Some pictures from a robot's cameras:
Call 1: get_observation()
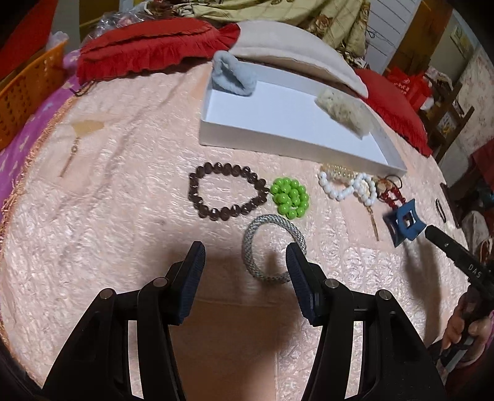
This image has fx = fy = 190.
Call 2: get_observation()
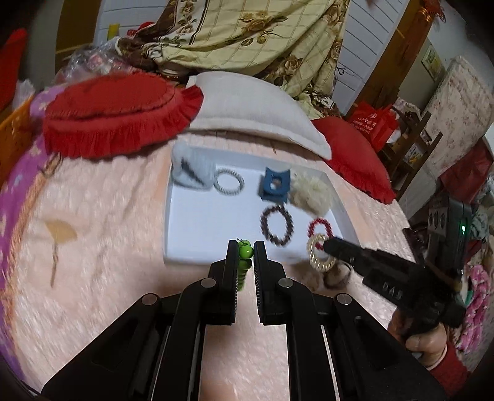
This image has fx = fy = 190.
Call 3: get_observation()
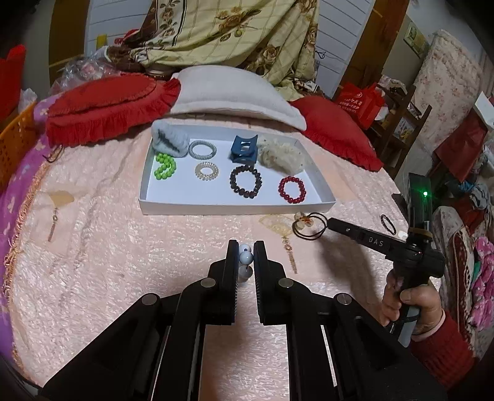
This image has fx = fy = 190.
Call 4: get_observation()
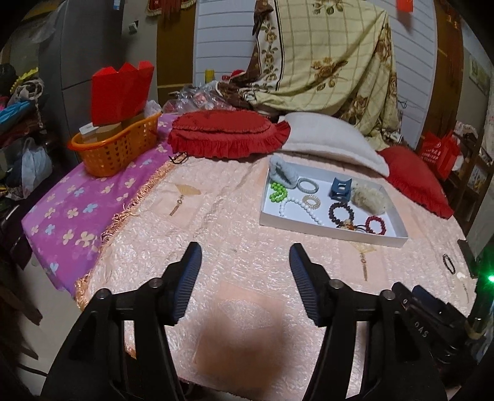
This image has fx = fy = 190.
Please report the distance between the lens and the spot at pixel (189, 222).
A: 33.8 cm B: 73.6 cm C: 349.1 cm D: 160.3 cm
A
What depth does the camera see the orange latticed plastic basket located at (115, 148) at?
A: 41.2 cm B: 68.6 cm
A
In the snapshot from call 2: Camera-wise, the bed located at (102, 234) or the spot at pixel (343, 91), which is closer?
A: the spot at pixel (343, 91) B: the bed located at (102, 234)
B
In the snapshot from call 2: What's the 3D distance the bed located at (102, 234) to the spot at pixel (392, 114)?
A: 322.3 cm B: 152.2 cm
B
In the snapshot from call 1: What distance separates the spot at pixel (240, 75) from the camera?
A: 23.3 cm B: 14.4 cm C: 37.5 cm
A
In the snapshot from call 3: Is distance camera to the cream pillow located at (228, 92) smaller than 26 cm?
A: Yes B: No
B
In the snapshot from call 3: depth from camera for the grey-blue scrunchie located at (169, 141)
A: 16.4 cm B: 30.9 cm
B
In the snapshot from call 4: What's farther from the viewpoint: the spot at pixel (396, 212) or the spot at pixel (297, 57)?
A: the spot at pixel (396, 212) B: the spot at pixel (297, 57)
B
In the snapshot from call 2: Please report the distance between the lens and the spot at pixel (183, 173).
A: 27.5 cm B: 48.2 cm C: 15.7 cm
A
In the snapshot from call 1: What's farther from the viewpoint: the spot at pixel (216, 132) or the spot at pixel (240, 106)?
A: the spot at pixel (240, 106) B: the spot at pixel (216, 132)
A
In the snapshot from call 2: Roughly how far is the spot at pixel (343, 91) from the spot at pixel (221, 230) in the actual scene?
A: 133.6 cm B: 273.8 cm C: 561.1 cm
A
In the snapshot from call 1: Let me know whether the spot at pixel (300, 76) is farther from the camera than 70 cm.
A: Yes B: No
B
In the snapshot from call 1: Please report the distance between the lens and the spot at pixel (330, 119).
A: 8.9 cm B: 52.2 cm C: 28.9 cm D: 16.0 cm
C
